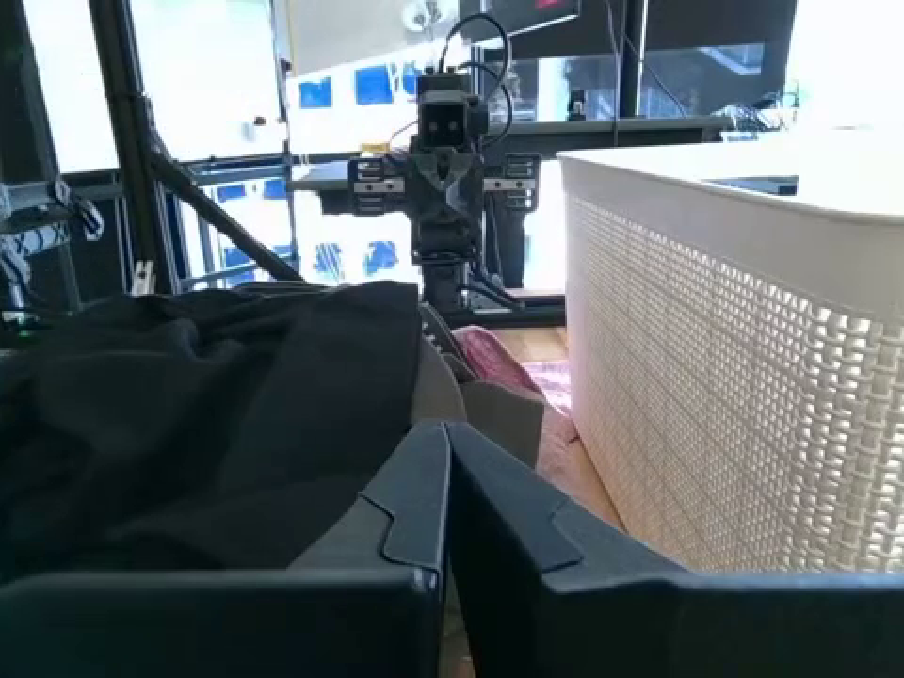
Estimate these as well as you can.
Q: Looking at this frame, how far are the fingertips from the basket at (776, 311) (millimeters)? Number only.
A: 136
